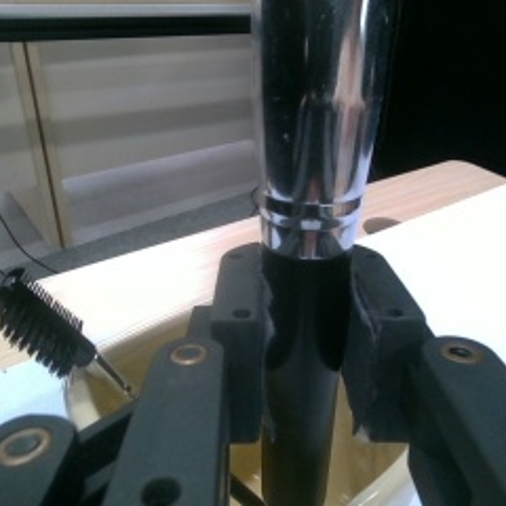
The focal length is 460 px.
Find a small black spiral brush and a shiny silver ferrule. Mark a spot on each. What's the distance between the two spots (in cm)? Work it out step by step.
Small black spiral brush: at (39, 325), depth: about 10.8 cm
Shiny silver ferrule: at (321, 36), depth: about 6.4 cm
Offset across the image: about 7.7 cm
Depth offset = 10.8 - 6.4 = 4.4 cm
Total distance = sqrt(offset across the image^2 + depth offset^2) = sqrt(7.7^2 + 4.4^2) = 8.9 cm
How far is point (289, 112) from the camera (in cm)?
7.0
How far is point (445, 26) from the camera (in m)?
1.149
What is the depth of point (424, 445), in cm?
7.0
